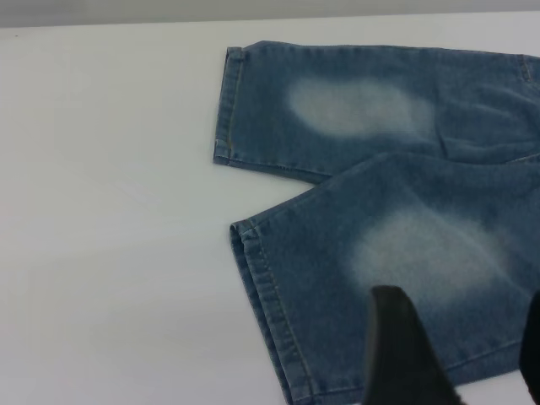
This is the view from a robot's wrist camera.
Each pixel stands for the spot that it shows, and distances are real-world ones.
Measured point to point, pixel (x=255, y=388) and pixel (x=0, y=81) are 18.7 inches apart.
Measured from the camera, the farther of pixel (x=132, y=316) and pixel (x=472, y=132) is pixel (x=472, y=132).
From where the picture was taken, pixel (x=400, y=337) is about 3.9 inches away.
